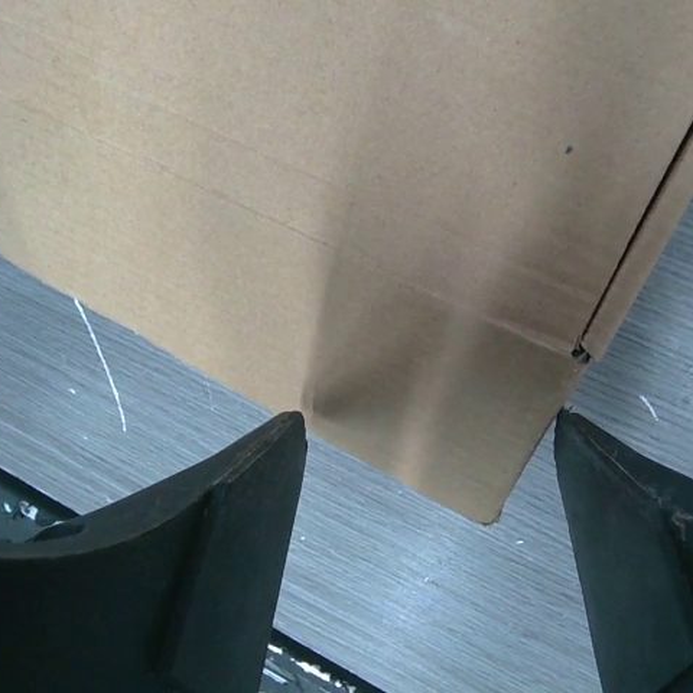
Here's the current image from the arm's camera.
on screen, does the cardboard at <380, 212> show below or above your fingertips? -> above
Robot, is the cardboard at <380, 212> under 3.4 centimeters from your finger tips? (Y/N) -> N
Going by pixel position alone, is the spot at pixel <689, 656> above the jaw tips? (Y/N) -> N
